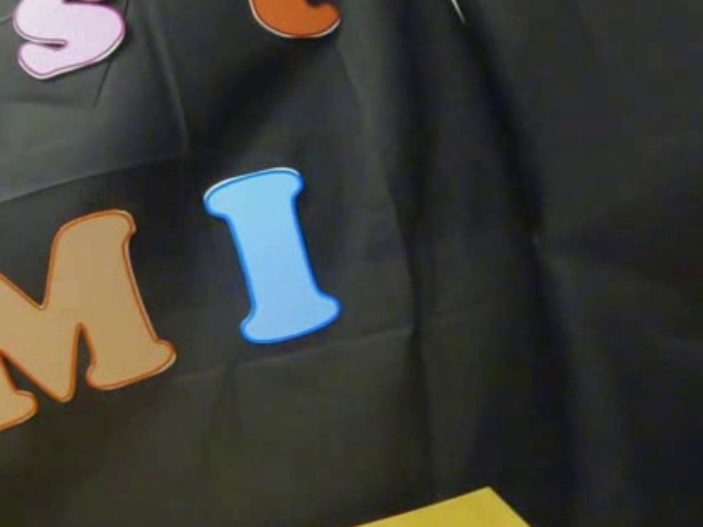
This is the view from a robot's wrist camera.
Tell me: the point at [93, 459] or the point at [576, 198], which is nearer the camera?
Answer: The point at [93, 459] is closest.
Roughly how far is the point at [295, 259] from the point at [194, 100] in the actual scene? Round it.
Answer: Estimated: 12 inches.
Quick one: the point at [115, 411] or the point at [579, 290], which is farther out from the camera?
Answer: The farther one is the point at [579, 290].
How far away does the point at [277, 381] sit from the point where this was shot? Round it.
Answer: 32 inches, roughly.
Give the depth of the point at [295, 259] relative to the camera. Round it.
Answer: The camera is 32 inches from the point at [295, 259].
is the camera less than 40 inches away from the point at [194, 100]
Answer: Yep
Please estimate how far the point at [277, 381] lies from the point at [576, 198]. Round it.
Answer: That's roughly 23 inches.
